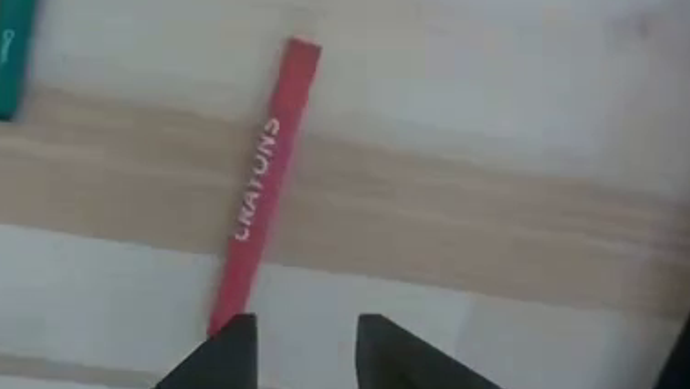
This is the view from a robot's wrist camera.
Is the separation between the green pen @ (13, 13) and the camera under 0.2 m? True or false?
true
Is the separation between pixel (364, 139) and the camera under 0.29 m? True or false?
true
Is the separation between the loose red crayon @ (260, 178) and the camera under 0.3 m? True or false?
true
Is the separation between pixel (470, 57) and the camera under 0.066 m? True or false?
false
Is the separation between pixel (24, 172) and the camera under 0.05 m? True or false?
false
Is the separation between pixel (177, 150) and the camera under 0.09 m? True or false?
false
